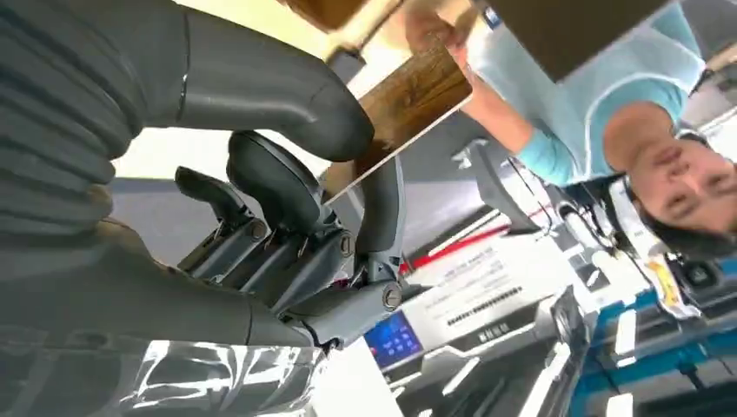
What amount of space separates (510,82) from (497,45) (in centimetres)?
8.5

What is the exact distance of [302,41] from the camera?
1.337 ft

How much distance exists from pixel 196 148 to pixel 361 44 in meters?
0.24

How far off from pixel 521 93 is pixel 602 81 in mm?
156

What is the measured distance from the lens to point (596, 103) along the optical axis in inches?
28.75

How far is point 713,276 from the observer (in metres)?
1.63

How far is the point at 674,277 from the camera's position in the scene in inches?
65.51

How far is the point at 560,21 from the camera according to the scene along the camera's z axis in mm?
235

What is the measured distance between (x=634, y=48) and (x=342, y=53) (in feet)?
1.97

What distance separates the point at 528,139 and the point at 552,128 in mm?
81

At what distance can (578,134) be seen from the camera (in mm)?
764

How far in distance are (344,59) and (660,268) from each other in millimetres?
1875

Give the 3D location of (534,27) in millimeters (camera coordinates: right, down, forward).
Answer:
(110, -123, 249)

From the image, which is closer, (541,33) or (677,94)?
(541,33)

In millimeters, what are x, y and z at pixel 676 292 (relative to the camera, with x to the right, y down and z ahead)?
(1370, 362, 1660)

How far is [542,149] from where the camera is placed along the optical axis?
771mm

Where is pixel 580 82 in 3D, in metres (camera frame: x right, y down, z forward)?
(0.422, -0.257, 0.744)

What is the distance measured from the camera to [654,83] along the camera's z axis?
27.38 inches

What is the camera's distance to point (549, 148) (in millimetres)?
774
